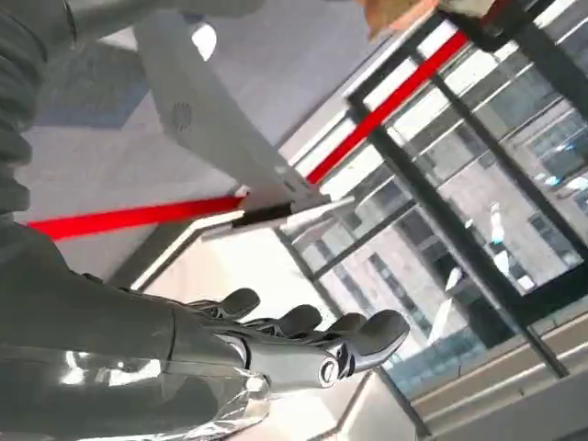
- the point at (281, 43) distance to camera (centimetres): 223
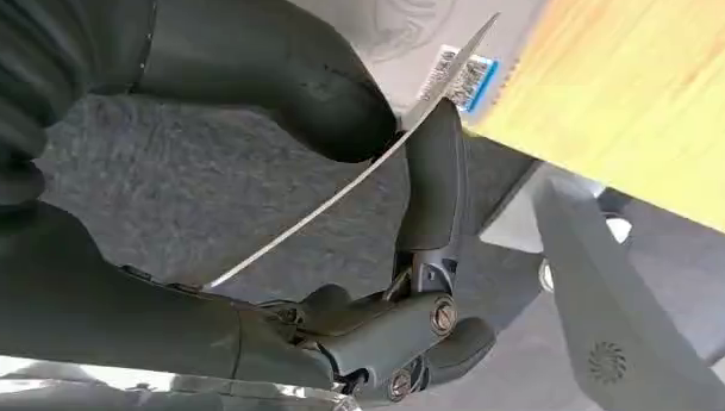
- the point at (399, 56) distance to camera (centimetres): 18
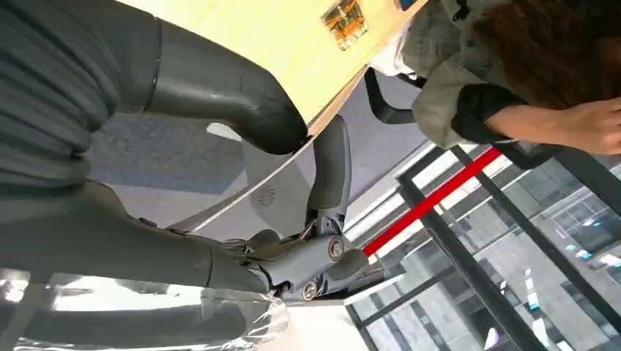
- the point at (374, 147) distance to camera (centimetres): 263
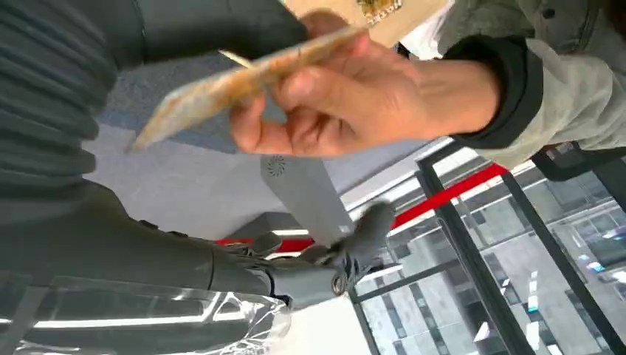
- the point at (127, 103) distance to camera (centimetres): 140
